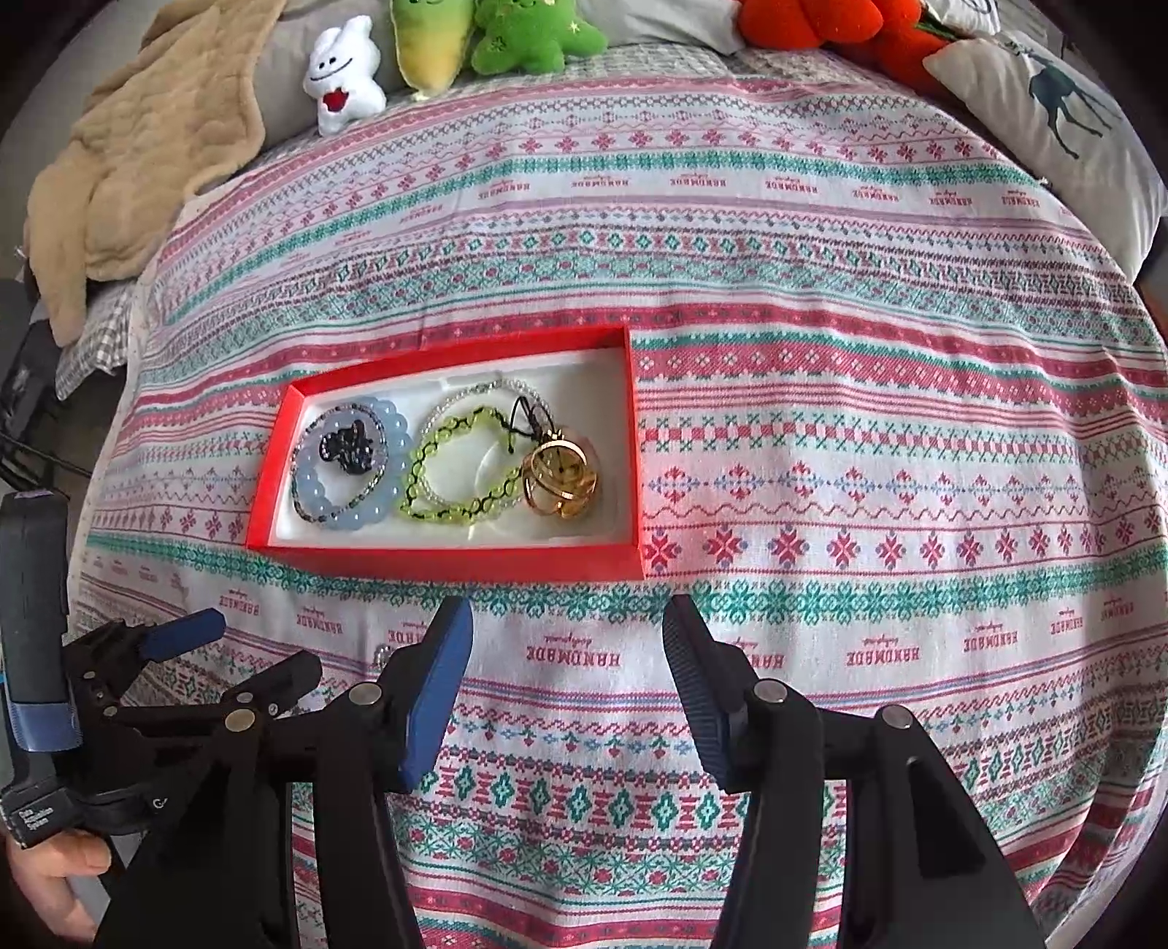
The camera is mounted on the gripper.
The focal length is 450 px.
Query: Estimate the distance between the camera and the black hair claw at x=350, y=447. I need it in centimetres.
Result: ~18.3cm
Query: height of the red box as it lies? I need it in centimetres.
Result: ~4.4cm
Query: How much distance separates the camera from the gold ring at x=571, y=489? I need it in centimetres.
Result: ~16.5cm
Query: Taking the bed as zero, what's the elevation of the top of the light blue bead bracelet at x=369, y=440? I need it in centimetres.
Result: ~4.0cm
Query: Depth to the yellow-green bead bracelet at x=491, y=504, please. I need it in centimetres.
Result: ~17.4cm
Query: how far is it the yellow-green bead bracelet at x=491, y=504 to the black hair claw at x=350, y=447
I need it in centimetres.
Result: ~7.2cm
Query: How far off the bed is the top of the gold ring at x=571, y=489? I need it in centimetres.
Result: ~3.8cm
